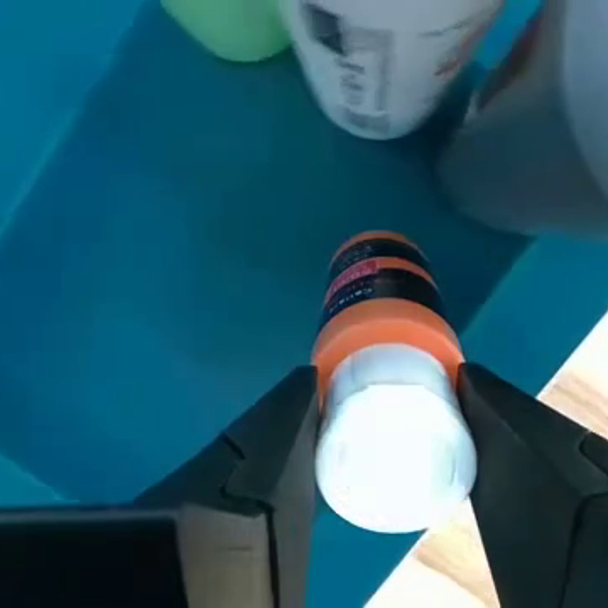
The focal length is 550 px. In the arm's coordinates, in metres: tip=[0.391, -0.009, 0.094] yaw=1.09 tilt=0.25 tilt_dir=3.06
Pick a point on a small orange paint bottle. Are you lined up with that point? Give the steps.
Small orange paint bottle: pixel (396, 456)
Going straight down, the gripper lands at: (400, 392)
Error right in the image ≈ -0.001 m
Error up in the image ≈ -0.005 m
Image right, in the arm's axes = (cos(yaw), sin(yaw)) = (cos(1.09), sin(1.09)) = (0.462, 0.887)
Image up, in the arm's axes = (-sin(yaw), cos(yaw)) = (-0.887, 0.462)
Move = error right × image right + error up × image up = -0.001 × (0.462, 0.887) + (-0.005) × (-0.887, 0.462) = (0.004, -0.003) m
Target = tip + move = (0.391, -0.009) + (0.004, -0.003) = (0.395, -0.012) m
Length of the move = √(0.004² + (-0.003)²) = 0.005 m
Lined up (within 0.02 m)? 0.005 < 0.02, so yes
